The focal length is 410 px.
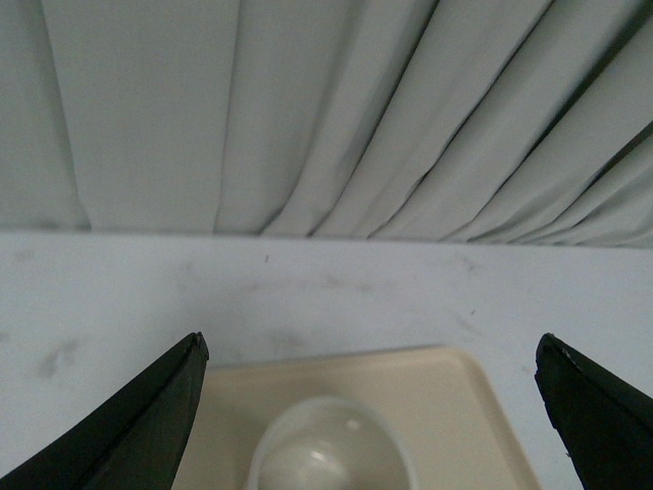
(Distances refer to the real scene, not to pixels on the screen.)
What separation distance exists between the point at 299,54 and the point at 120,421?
260mm

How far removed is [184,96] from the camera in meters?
0.27

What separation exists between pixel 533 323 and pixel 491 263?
0.09 m

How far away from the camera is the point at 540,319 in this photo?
1.551 ft

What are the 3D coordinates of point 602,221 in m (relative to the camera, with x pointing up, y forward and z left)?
(0.040, 0.535, -0.366)

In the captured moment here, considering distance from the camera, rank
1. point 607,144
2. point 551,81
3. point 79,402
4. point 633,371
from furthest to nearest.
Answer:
point 633,371 → point 607,144 → point 551,81 → point 79,402

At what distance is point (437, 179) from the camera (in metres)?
0.39

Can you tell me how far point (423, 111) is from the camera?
312mm

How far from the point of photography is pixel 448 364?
0.39 meters

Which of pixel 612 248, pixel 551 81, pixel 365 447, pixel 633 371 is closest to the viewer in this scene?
pixel 365 447

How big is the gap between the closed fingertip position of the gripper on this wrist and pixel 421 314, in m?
0.34

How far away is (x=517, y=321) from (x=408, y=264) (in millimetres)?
138

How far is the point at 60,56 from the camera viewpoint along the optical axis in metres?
0.23

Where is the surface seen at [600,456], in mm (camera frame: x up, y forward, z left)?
(-41, 80, -54)

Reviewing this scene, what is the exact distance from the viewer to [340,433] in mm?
262

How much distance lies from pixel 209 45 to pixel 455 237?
37.1 centimetres

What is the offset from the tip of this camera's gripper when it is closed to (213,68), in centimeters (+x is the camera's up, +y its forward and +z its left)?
(13.5, 15.2, 7.9)

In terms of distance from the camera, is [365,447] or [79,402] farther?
[79,402]

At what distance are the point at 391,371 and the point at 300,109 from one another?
0.774 ft

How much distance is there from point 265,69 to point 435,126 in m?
0.14

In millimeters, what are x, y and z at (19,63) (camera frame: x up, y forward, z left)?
(106, 230, 174)

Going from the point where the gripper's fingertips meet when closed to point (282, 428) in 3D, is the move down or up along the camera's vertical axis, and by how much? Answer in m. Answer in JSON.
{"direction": "down", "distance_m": 0.079}

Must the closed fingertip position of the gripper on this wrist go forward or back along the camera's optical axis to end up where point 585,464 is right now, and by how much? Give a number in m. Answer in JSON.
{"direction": "back", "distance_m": 0.018}

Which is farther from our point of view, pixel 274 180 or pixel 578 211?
pixel 578 211

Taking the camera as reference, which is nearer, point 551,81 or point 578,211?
point 551,81

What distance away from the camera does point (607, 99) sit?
1.143 ft

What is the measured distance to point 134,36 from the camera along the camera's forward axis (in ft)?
0.74
